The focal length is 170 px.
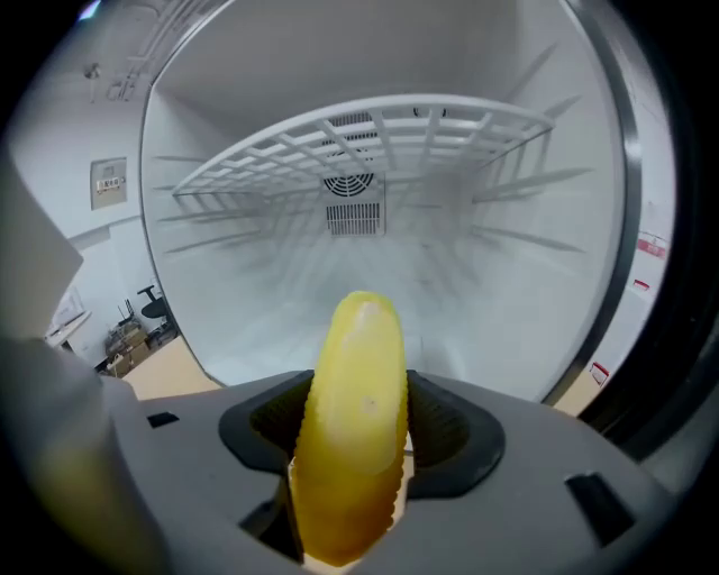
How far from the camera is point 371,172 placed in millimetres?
203

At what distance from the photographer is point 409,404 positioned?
9.3 cm

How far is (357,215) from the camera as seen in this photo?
25.3 cm

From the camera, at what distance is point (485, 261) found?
0.156 metres

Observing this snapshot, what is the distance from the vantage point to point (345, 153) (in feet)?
0.440

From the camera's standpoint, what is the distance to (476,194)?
16.4cm

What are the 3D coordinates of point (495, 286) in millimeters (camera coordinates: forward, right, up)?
(136, 128, 1)

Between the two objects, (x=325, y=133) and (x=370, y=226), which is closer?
(x=325, y=133)

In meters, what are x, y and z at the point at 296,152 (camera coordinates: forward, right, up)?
(0.120, -0.056, 0.119)

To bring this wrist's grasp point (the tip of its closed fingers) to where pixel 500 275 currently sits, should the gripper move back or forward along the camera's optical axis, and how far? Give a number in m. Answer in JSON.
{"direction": "forward", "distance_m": 0.022}

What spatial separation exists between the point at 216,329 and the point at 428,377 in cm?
28.6

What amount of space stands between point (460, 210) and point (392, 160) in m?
0.123

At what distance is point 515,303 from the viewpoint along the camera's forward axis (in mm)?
105

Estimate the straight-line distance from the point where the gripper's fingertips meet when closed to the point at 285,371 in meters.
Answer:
0.150

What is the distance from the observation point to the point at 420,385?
0.084 m

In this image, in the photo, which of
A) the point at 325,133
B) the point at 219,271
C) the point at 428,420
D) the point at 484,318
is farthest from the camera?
the point at 219,271

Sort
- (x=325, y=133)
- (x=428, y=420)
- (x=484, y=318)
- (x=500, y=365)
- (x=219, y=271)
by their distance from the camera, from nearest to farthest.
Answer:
(x=428, y=420)
(x=325, y=133)
(x=500, y=365)
(x=484, y=318)
(x=219, y=271)

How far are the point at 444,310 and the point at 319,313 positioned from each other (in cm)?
22.9

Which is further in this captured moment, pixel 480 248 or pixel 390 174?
pixel 390 174

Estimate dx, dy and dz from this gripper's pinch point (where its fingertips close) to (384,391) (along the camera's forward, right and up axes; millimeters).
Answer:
(-19, 21, -6)

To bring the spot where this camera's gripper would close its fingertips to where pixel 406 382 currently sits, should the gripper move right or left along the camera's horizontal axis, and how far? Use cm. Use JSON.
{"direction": "right", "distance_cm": 3.6}

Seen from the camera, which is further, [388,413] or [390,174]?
[390,174]

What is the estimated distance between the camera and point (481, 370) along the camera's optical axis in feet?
0.472

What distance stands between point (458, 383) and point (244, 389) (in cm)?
11.4

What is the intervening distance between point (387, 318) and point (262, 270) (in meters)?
0.283

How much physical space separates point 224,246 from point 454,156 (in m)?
0.321

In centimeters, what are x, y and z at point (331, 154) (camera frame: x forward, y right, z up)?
(13.6, -2.7, 12.7)
